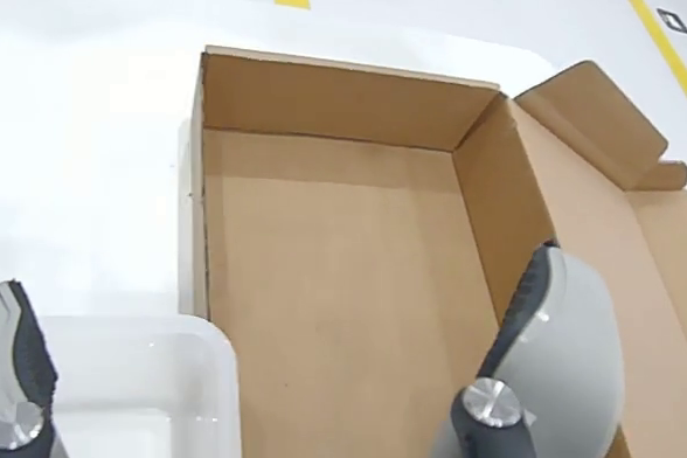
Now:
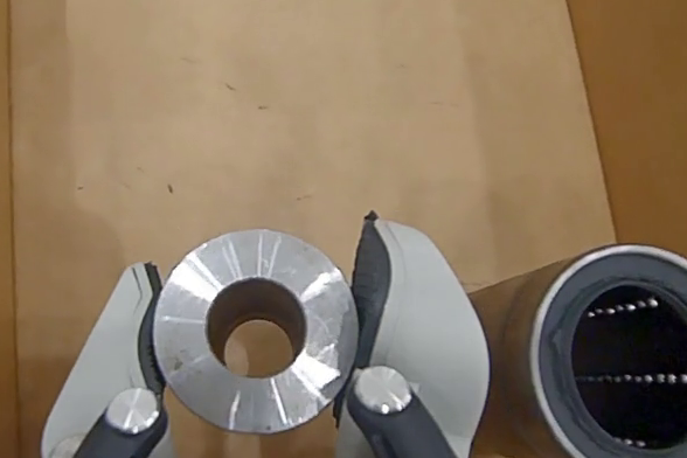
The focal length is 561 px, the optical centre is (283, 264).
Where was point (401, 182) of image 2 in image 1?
[410, 389]
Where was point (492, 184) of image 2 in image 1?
[457, 391]
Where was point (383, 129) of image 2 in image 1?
[399, 358]
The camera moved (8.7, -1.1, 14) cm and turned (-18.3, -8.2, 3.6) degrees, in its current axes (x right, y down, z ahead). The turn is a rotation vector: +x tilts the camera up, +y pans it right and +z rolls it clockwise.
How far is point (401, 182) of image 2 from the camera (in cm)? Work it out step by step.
In image 1: (410, 389)
Lens distortion: small
Corrected for the turn = (410, 389) rotated by (18.3, 8.2, -3.6) degrees = (498, 198)
Shift in x = 498 - 401 = 97 px
Pixels from centre = 498 - 283 = 215 px
Depth = (focal length × move right - pixels from centre × move ahead) / shift = (561 × 8.7 - 215 × 14) / 97 = (4880.7 - 3010) / 97 = 1870.7 / 97 = 19.3 cm
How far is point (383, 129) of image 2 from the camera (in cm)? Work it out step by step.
In image 1: (399, 358)
Lens distortion: small
Corrected for the turn = (399, 358) rotated by (18.3, 8.2, -3.6) degrees = (487, 167)
Shift in x = 487 - 383 = 104 px
Pixels from centre = 487 - 283 = 204 px
Depth = (focal length × move right - pixels from centre × move ahead) / shift = (561 × 8.7 - 204 × 14) / 104 = (4880.7 - 2856) / 104 = 2024.7 / 104 = 19.5 cm
